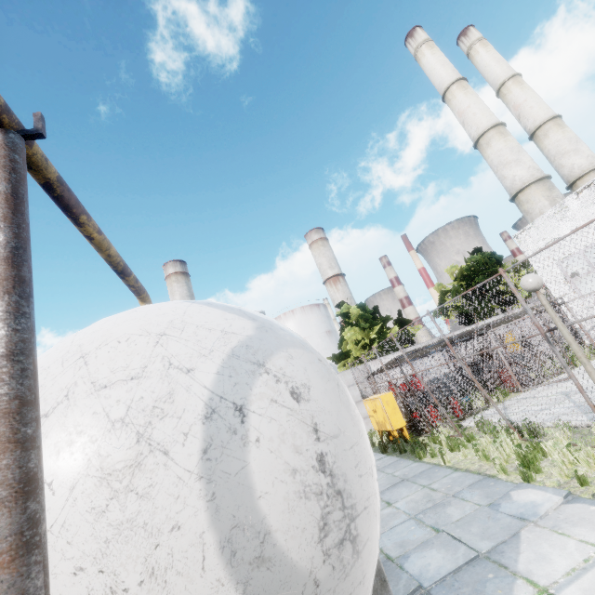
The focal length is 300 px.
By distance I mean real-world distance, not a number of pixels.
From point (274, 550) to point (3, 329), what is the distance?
5.11ft

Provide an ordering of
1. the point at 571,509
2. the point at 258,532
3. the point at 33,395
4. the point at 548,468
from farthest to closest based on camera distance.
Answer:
the point at 548,468
the point at 571,509
the point at 258,532
the point at 33,395

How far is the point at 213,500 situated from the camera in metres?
1.46

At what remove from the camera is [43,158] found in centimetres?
164

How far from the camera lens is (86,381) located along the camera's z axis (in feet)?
5.73

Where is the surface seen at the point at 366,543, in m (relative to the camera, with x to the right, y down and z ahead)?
(0.46, 1.63, 1.98)

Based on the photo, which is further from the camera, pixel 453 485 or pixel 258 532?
pixel 453 485

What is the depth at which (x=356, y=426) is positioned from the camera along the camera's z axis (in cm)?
236

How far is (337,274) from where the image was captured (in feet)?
237

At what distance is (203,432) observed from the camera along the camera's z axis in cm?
161

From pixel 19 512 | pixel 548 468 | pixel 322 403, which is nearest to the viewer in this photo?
pixel 19 512

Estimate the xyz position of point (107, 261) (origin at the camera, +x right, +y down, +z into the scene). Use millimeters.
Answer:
(-1638, -308, 2562)

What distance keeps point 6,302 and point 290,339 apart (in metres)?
1.79

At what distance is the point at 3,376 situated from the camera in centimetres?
101

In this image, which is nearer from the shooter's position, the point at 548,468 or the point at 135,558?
the point at 135,558

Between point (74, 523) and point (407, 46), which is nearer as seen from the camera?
point (74, 523)

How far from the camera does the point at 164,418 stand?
5.27 ft

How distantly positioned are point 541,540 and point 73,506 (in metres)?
5.77

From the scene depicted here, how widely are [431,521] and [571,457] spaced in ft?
9.63

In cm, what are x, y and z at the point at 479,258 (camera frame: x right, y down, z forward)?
(1566, -332, 2562)

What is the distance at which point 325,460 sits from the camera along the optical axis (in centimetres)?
188

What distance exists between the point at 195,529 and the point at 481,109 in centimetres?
3469

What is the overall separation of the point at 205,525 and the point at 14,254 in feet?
4.78
